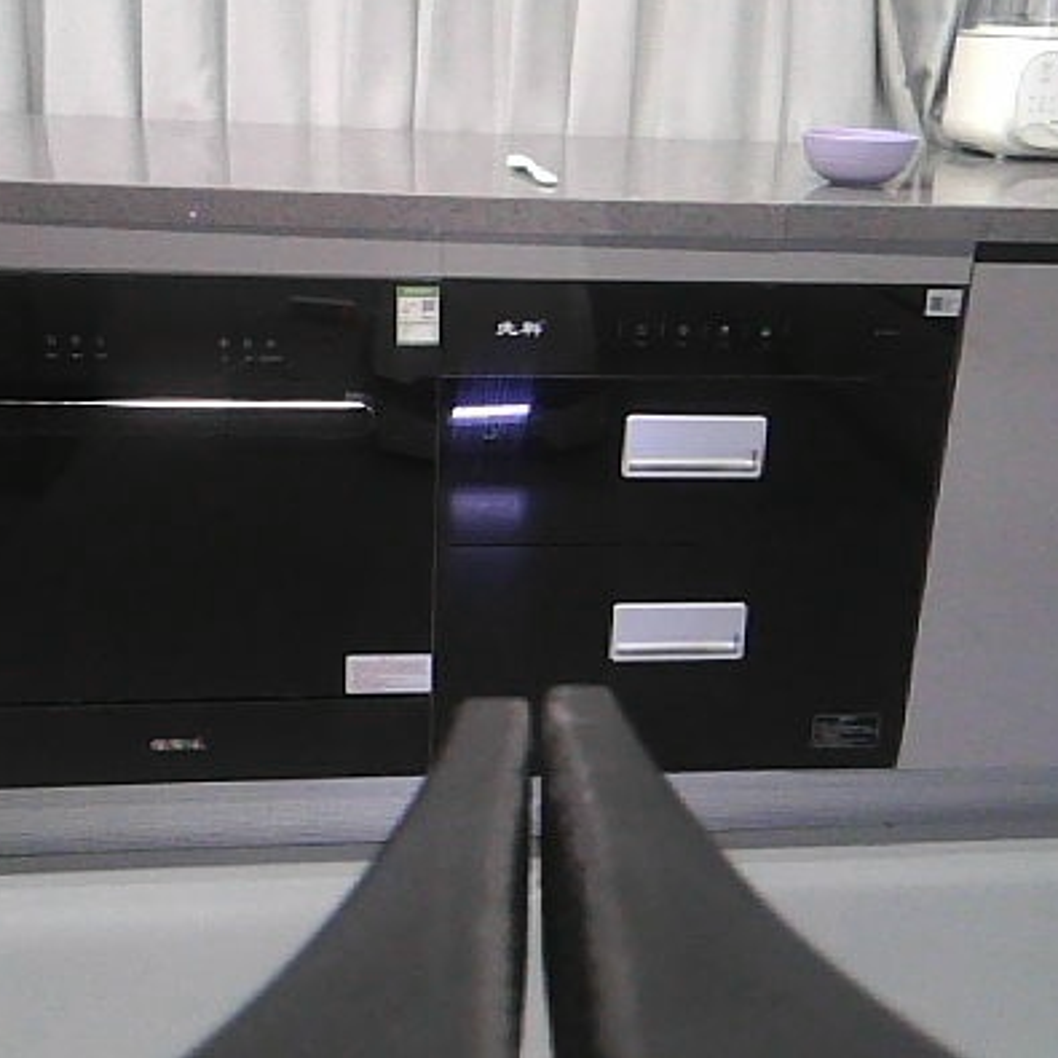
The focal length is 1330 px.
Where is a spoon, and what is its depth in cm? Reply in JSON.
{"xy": [534, 170], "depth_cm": 151.5}
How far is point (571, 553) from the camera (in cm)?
154.5
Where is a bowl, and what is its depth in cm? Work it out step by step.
Position in the image: (858, 154)
Edges: (804, 158), (917, 158)
Apparent size = 917 - 804 = 113 px
True size ≈ 12.4 cm
Distance = focal length · true size / apparent size = 1330 · 12.4 / 113 = 145.9 cm
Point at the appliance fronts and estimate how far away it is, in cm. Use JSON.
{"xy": [156, 531], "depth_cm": 147.3}
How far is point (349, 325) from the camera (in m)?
1.425
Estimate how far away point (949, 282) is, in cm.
148.0
